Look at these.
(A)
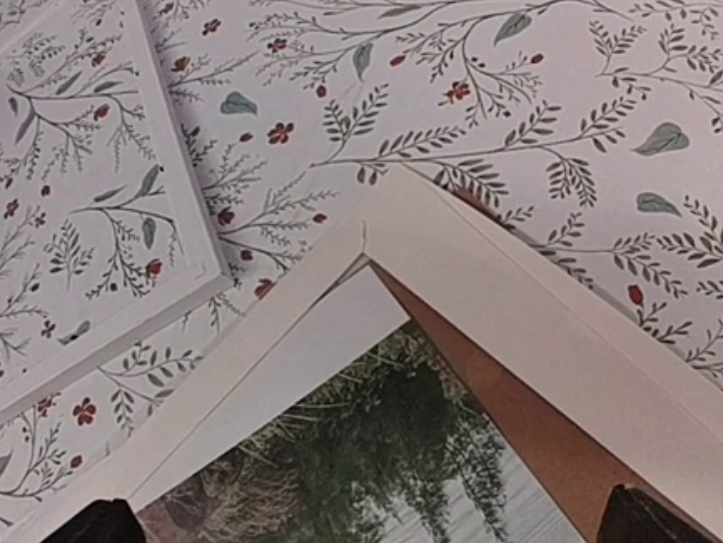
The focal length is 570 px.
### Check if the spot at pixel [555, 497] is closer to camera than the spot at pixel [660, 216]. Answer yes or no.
yes

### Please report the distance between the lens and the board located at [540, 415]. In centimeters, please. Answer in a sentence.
That's 22.7 cm.

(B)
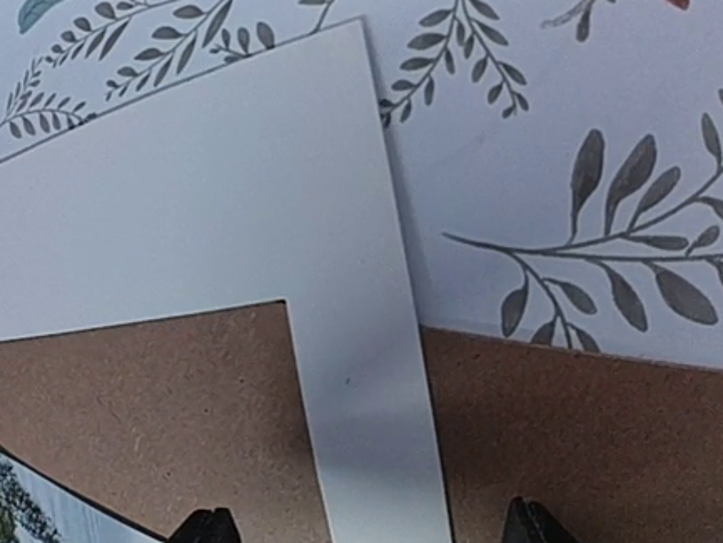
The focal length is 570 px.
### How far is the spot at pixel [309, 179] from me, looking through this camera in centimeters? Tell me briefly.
10.9 cm or so.

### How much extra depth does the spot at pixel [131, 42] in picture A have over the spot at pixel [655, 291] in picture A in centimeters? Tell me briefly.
Estimated 19.2 cm.

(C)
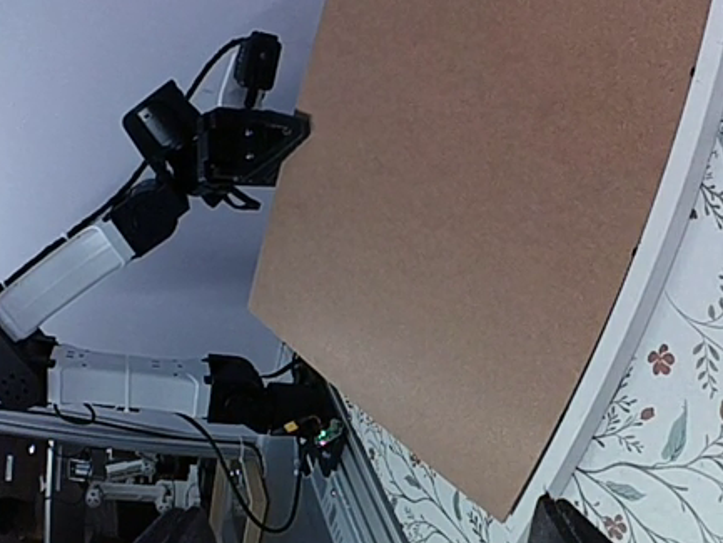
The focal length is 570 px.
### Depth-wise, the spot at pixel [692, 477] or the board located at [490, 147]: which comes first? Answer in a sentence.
The spot at pixel [692, 477] is the nearer one.

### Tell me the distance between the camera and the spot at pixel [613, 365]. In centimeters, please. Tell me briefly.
Depth: 28.3 cm.

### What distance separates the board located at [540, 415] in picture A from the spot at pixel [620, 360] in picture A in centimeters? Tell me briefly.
Just about 4.2 cm.

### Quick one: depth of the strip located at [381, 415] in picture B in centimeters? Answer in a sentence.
It's roughly 10.7 cm from the lens.

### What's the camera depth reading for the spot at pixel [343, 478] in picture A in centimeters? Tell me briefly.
Somewhere near 23.9 cm.

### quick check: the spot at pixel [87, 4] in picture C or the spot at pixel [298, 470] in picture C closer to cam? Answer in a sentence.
I'd say the spot at pixel [87, 4] in picture C.

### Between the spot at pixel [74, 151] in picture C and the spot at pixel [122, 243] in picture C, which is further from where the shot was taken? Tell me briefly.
Farther: the spot at pixel [74, 151] in picture C

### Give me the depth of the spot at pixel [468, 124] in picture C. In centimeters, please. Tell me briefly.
Approximately 34.4 cm.

